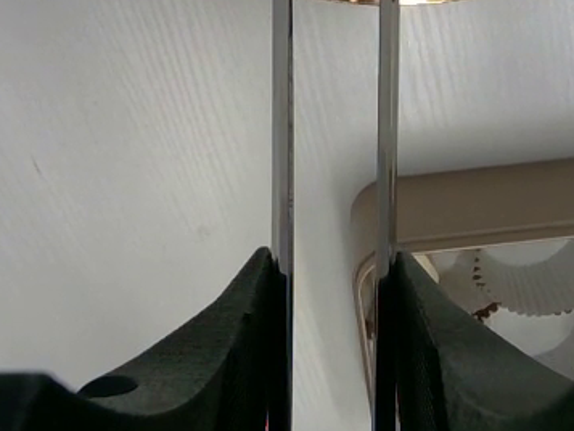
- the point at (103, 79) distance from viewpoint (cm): 29
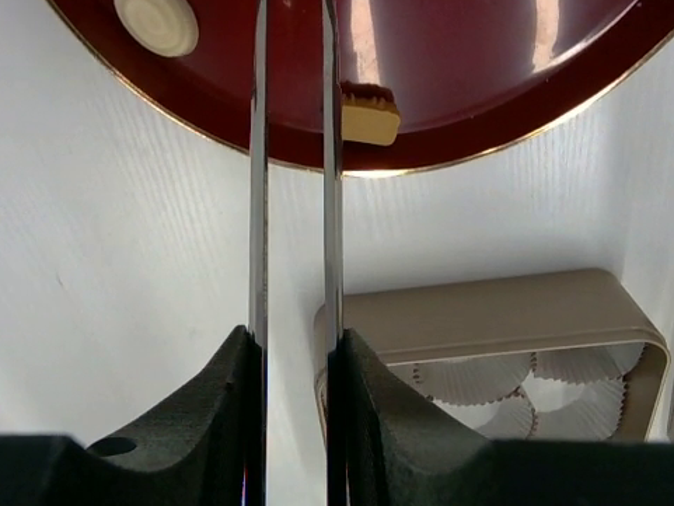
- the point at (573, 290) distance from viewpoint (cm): 31
